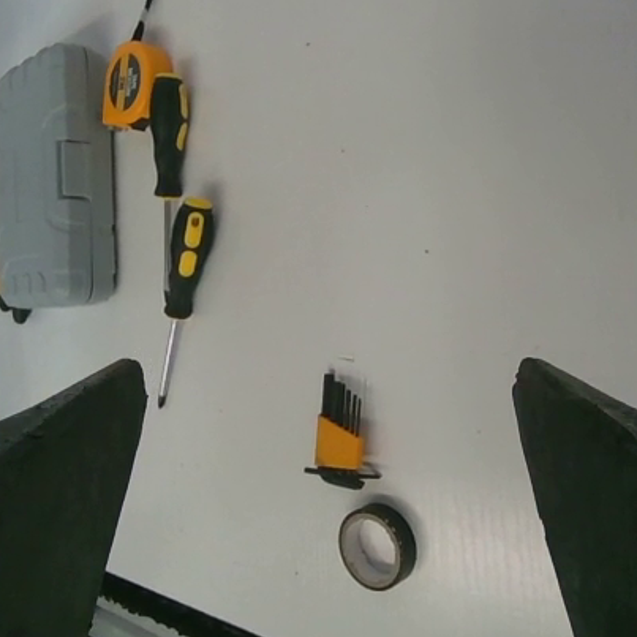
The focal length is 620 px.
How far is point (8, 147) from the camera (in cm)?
49.8
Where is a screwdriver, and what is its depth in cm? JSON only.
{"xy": [192, 241], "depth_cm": 39.5}
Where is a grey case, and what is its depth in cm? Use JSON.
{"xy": [54, 143], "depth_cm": 45.2}
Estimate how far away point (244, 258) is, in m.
0.393
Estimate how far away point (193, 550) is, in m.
0.430
